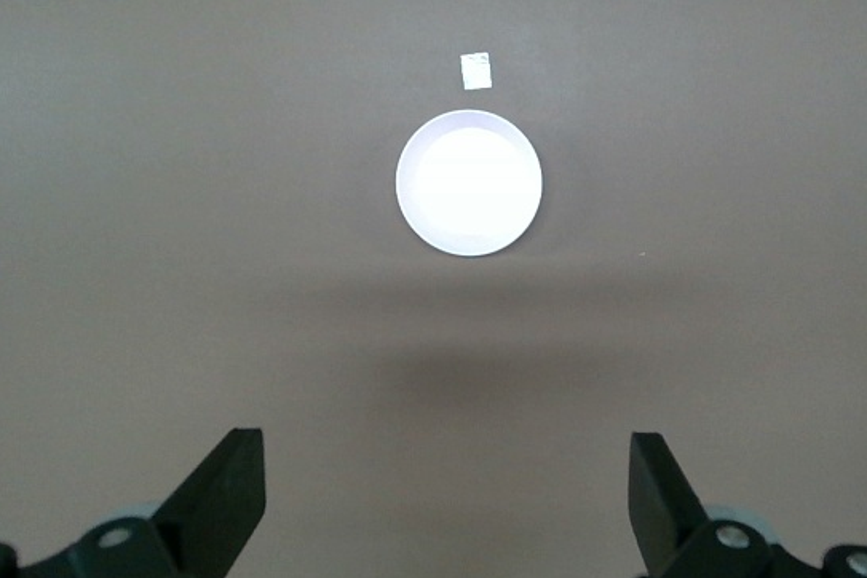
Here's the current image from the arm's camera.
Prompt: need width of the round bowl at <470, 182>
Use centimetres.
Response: Looks like 12.6 cm.

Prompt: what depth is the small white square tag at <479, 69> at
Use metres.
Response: I'd estimate 0.533 m.

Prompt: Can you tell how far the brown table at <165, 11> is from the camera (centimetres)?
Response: The depth is 53.3 cm.

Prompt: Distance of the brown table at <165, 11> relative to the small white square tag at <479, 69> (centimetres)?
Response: Close to 27.8 cm.

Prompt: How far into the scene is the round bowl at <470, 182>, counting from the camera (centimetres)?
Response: 54.2 cm from the camera.

